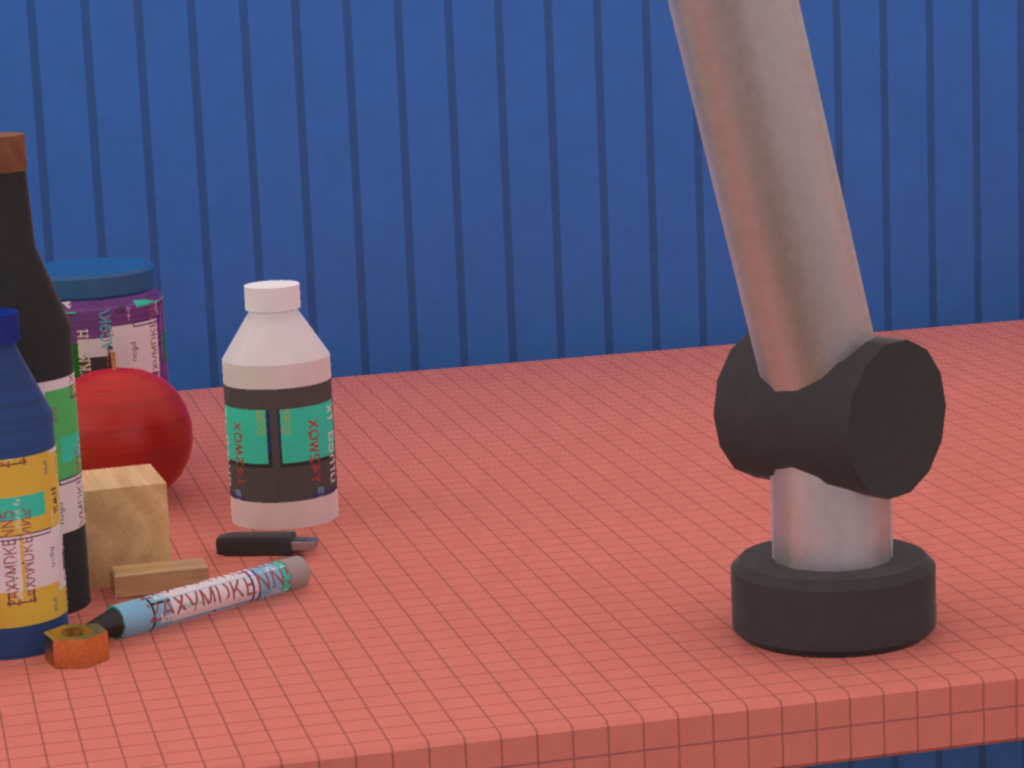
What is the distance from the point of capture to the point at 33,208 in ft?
6.21

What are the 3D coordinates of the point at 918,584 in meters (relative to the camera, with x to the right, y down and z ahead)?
(0.178, 0.088, 1.170)

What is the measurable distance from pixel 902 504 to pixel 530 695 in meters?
0.38

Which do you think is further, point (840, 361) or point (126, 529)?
point (126, 529)

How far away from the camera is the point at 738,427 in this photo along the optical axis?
46.52 inches

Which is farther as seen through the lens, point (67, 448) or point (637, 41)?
point (637, 41)

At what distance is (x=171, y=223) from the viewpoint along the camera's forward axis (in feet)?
6.29

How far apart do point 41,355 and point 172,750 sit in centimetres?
26.1

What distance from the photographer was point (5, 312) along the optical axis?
3.980 feet

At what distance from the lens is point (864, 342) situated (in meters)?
1.16

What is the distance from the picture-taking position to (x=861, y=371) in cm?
114.0

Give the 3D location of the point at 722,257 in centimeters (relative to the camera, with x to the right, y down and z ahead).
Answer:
(15.9, -9.6, 202.0)

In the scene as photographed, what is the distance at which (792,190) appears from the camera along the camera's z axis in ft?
3.67

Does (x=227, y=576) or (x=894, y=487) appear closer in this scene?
(x=894, y=487)

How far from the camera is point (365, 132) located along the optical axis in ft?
6.36

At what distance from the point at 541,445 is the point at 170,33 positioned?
1.538 ft

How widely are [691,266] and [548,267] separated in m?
0.11
